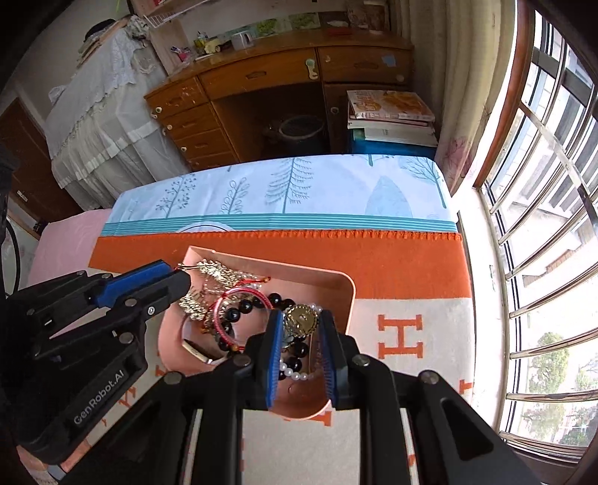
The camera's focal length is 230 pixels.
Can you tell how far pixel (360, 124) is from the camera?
57.2 centimetres

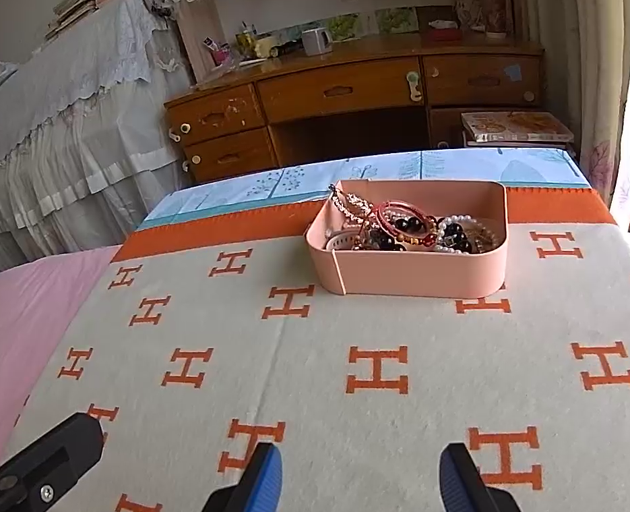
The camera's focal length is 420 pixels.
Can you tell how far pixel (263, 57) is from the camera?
148.8 centimetres

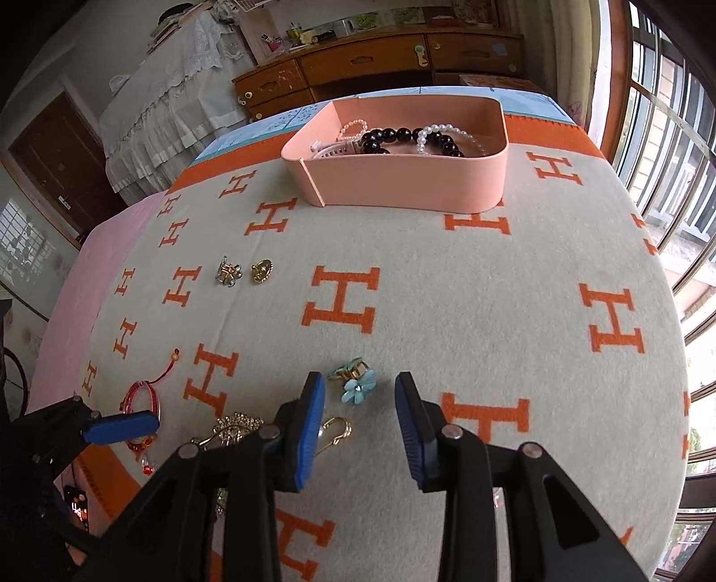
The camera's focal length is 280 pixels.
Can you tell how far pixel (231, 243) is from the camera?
23.1 centimetres

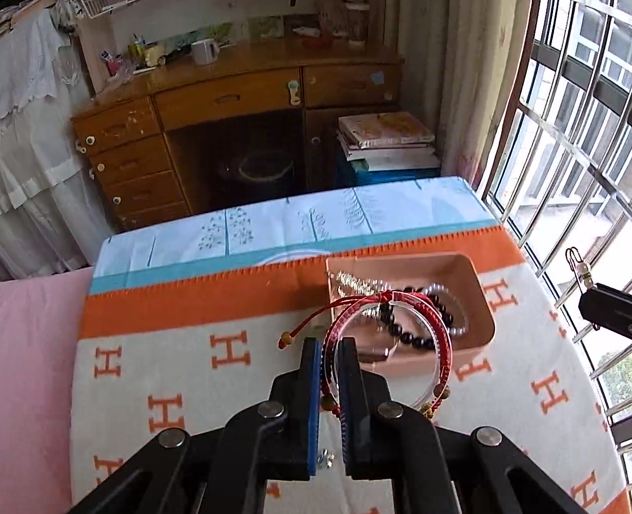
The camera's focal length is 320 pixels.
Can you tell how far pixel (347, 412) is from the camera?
8.0 centimetres

